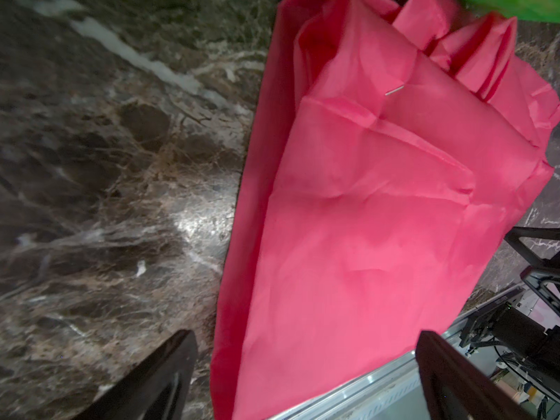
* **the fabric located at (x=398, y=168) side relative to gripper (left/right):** right
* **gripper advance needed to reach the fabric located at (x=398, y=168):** 2.5 in
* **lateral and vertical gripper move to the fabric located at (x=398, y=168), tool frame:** right by 2.0 in and up by 1.9 in
